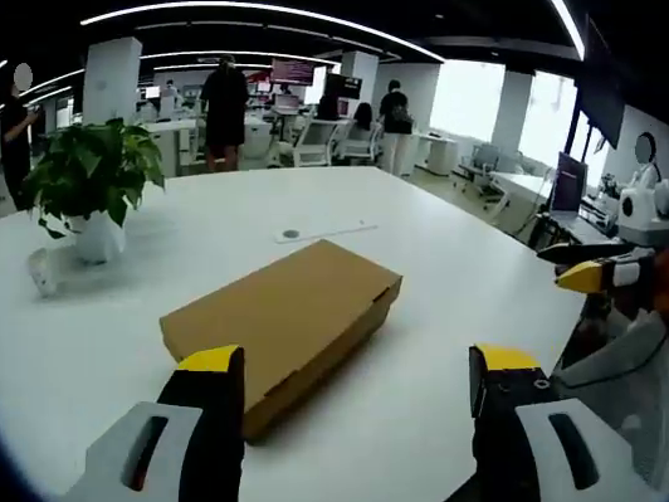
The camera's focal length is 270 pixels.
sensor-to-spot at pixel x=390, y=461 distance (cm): 22.6
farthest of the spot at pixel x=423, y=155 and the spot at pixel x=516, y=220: spot at pixel x=423, y=155
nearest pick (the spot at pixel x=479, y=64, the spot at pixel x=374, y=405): spot at pixel x=374, y=405
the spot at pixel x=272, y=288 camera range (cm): 33.1
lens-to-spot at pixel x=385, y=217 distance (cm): 79.8
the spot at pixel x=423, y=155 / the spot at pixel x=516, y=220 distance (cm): 283.3
